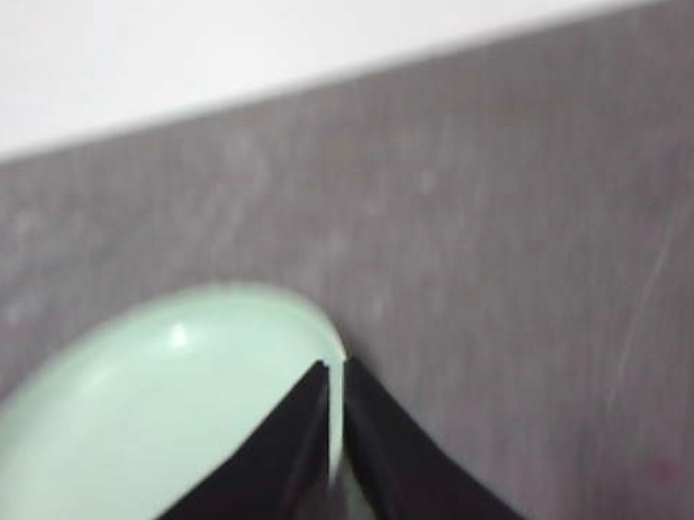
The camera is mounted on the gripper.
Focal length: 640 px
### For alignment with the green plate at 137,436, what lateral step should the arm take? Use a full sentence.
The left/right displacement of the green plate at 137,436 relative to the tool tip is 10.3 centimeters to the left.

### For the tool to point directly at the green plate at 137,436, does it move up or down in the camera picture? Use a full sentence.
Aiming the end effector at the green plate at 137,436 requires, in the camera image, a move down.

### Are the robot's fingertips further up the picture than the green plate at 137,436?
Yes.

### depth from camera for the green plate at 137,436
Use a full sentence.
The image puts the green plate at 137,436 at a depth of 33.6 centimeters.

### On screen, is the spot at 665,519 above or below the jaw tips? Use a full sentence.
The spot at 665,519 appears below the jaw tips in the picture.

